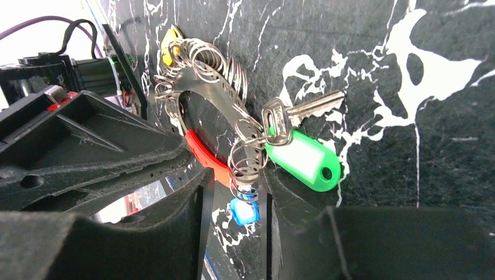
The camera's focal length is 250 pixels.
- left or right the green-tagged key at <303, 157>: right
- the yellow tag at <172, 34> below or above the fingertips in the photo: above
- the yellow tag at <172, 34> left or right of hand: left
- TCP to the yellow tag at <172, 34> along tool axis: 0.124 m
